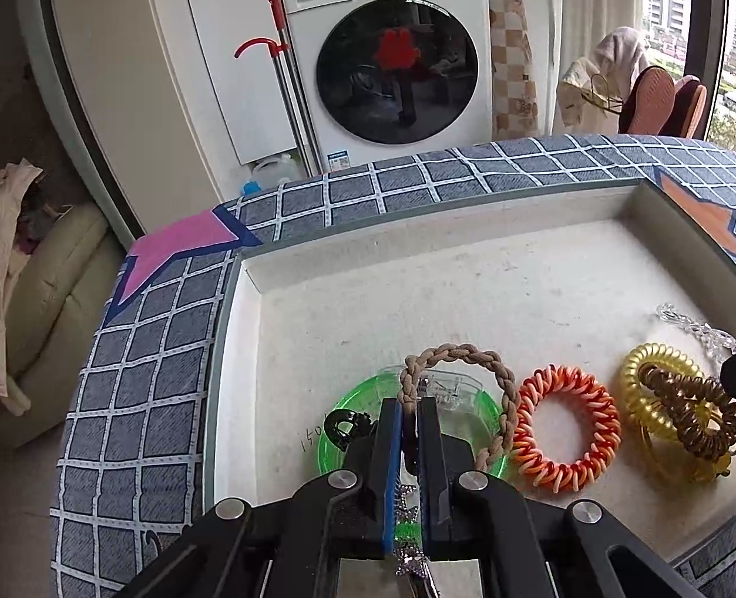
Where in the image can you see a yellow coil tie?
(657, 370)

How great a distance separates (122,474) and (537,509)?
8.66 inches

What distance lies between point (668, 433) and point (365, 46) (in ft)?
3.628

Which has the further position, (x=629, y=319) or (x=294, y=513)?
(x=629, y=319)

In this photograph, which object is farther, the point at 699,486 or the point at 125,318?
the point at 125,318

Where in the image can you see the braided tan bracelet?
[460, 379]

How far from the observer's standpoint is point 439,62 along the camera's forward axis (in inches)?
36.17

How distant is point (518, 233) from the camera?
8.75 inches

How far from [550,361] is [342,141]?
109.1 centimetres

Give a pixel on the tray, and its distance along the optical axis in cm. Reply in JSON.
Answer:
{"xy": [525, 279], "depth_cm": 19.7}

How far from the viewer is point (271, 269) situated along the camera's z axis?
0.220m

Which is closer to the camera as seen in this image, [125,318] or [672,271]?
[672,271]

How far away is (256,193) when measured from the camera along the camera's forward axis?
33.2 centimetres

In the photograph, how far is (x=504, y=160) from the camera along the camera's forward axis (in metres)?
0.304

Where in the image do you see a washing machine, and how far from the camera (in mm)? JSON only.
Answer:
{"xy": [390, 50], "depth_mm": 879}

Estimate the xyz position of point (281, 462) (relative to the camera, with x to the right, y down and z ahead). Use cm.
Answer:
(-4.2, 7.4, 15.2)

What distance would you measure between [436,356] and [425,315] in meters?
0.055

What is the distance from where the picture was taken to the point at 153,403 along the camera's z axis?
0.635 ft

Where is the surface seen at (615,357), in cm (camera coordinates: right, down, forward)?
(12.4, 2.9, 14.9)

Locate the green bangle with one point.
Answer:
(325,456)

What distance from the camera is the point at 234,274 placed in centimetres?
20.1

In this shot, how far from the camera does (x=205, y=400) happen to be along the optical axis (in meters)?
0.186

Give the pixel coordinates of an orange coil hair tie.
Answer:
(566, 437)
